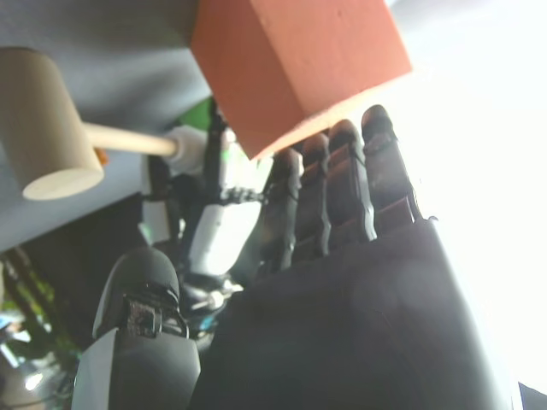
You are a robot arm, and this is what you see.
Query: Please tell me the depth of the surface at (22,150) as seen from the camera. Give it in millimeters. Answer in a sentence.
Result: Along the camera's viewing axis, the surface at (22,150) is 136 mm out.
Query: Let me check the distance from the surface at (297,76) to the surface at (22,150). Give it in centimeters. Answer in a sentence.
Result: The surface at (297,76) and the surface at (22,150) sit about 14 cm from each other.
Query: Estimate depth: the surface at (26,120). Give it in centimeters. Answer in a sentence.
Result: In camera coordinates, the surface at (26,120) has a depth of 14 cm.
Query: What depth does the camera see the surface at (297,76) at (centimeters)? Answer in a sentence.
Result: From the viewpoint of this photo, the surface at (297,76) is 16 cm away.
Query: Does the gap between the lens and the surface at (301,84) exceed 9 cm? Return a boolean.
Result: true
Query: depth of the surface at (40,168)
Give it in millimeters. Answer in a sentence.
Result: The surface at (40,168) appears at a camera distance of 136 mm.
